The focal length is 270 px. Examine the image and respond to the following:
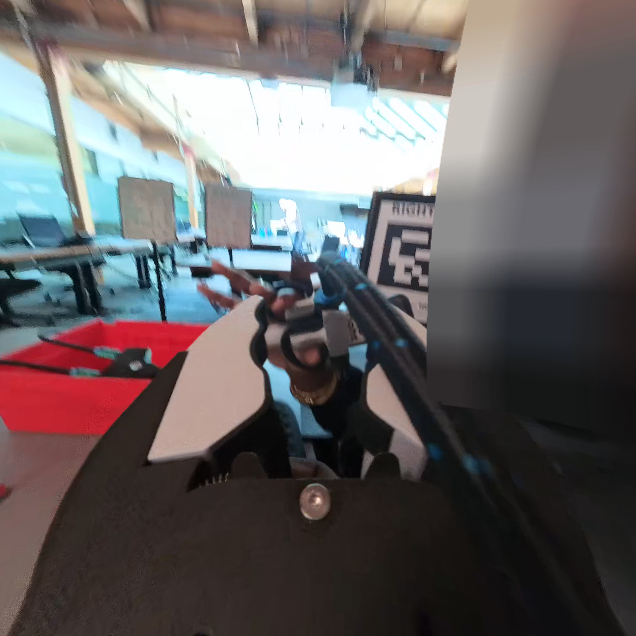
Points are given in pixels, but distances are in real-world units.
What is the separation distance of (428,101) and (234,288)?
16.290 ft

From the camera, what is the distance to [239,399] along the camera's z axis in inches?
2.90

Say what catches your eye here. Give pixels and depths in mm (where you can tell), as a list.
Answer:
- red bin (69, 402): 354 mm
- black switch (132, 361): 418 mm
- square black-and-white marker plate (400, 254): 616 mm
- black braided HDMI cable (375, 320)
- tabletop (51, 464): 331 mm

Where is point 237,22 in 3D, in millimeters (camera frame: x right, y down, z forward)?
(-986, -3598, 3247)

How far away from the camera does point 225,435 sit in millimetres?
65

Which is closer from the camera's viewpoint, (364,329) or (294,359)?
(364,329)

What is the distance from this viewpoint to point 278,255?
252.3 cm

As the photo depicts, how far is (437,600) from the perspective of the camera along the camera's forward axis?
0.039 metres

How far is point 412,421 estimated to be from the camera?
0.068 meters

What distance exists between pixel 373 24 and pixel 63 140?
418.6 cm

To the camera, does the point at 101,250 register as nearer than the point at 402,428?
No

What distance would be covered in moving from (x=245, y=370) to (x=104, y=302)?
4174 millimetres

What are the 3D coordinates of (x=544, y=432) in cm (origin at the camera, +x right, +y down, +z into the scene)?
(16.5, 8.4, 19.4)

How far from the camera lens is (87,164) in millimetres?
4817

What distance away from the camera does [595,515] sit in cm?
15.6

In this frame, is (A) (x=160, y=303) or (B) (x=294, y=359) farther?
(A) (x=160, y=303)

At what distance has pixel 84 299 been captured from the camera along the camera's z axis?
281.6 cm

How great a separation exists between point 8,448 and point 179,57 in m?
4.733
